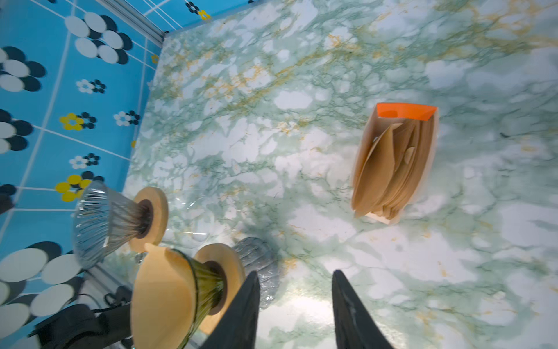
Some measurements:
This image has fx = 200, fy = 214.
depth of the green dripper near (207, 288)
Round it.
~8 inches
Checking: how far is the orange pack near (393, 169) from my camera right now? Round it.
~8 inches
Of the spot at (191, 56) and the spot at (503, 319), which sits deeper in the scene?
The spot at (191, 56)
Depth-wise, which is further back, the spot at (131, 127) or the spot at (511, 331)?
The spot at (131, 127)
